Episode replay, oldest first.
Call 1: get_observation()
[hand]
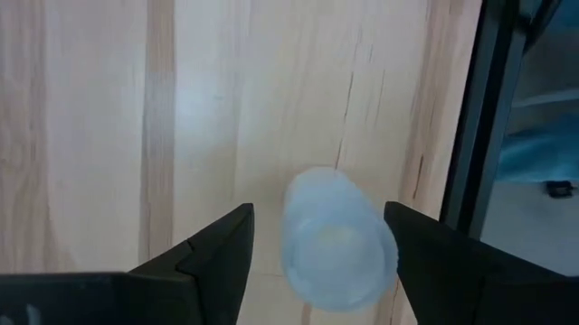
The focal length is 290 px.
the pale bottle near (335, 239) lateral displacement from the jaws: right by 0.2 cm
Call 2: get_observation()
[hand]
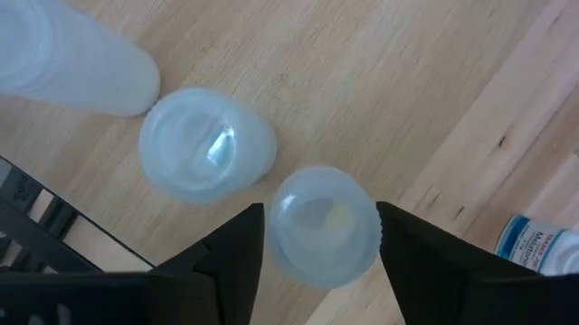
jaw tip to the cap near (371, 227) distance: 2.0 cm
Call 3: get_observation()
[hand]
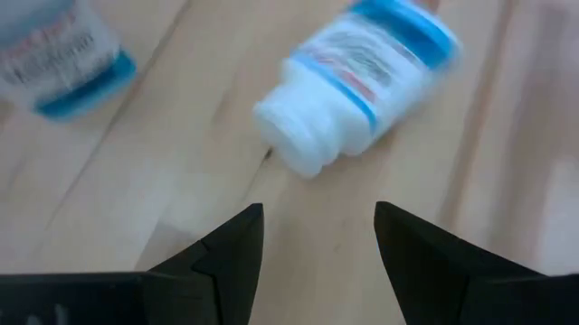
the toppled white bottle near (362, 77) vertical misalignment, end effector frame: up by 4.9 cm
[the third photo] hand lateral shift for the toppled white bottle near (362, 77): right by 1.7 cm
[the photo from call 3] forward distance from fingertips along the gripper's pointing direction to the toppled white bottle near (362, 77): 2.2 cm
